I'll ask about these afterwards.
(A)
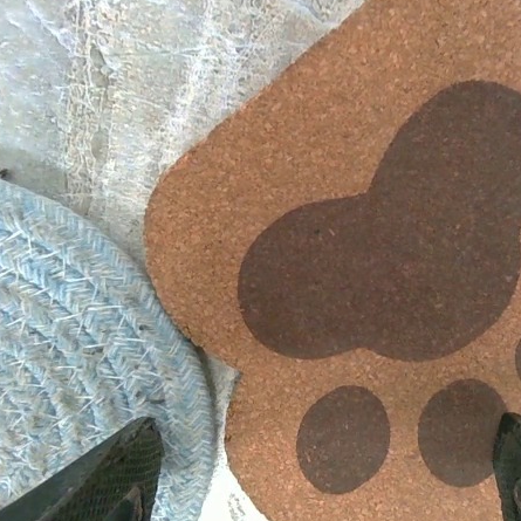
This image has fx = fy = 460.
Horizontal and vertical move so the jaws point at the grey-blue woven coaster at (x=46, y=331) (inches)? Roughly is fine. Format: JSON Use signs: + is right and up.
{"right_in": -2, "up_in": 1}
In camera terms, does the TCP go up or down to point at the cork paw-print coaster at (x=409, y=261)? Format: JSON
{"result": "up"}
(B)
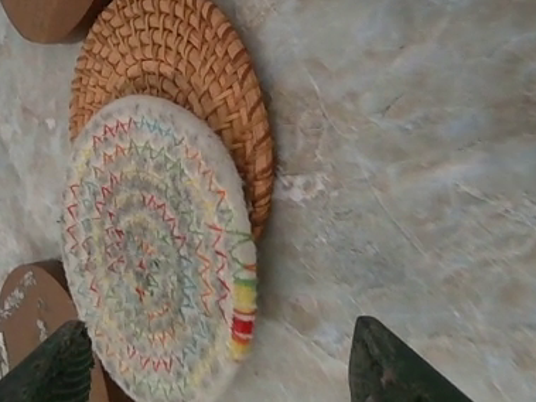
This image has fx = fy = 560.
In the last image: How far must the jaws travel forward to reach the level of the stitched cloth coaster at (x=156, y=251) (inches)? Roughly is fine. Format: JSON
{"result_in": 3}
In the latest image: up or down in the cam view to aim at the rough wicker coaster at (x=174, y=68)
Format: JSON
{"result": "up"}
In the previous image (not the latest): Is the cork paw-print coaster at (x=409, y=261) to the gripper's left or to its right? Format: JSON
{"result": "right"}
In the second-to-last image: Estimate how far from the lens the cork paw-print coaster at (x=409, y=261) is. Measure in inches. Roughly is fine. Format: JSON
{"result_in": 4}
